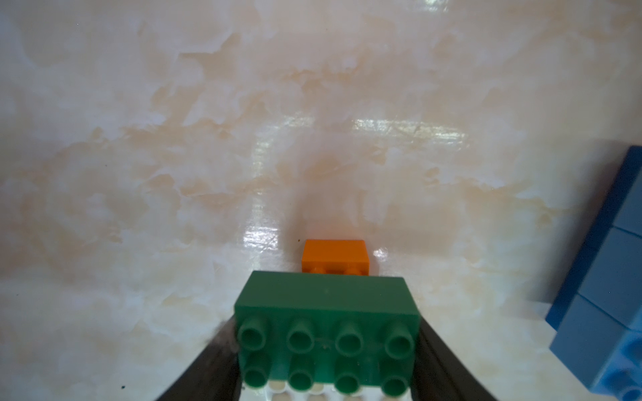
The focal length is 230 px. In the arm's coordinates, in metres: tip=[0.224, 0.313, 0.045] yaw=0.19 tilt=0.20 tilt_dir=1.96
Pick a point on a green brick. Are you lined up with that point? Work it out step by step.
Green brick: pixel (324, 327)
Where the gripper would land: (322, 323)
Gap right in the picture ≈ 0.001 m
Gap up in the picture ≈ 0.018 m
Picture right, in the arm's axes = (cos(yaw), sin(yaw)) = (cos(0.19), sin(0.19)) = (0.982, 0.189)
Picture up, in the arm's axes = (-sin(yaw), cos(yaw)) = (-0.189, 0.982)
Move = gap right × picture right + gap up × picture up = 0.001 × (0.982, 0.189) + 0.018 × (-0.189, 0.982) = (-0.002, 0.018) m
Target = tip + move = (0.224, 0.313) + (-0.002, 0.018) = (0.222, 0.331) m
Length of the move = √((-0.002)² + 0.018²) = 0.018 m
Lined up (within 0.02 m)? 0.018 < 0.02, so yes
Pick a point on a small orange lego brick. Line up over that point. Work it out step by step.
Small orange lego brick: pixel (333, 256)
Where the gripper would land: (322, 323)
Gap right in the picture ≈ 0.005 m
Gap up in the picture ≈ 0.019 m
Picture right, in the arm's axes = (cos(yaw), sin(yaw)) = (cos(0.19), sin(0.19)) = (0.982, 0.189)
Picture up, in the arm's axes = (-sin(yaw), cos(yaw)) = (-0.189, 0.982)
Move = gap right × picture right + gap up × picture up = 0.005 × (0.982, 0.189) + 0.019 × (-0.189, 0.982) = (0.001, 0.020) m
Target = tip + move = (0.224, 0.313) + (0.001, 0.020) = (0.225, 0.333) m
Length of the move = √(0.001² + 0.020²) = 0.02002 m
Lined up to begin with (within 0.02 m)? 0.02002 ≥ 0.02, so no
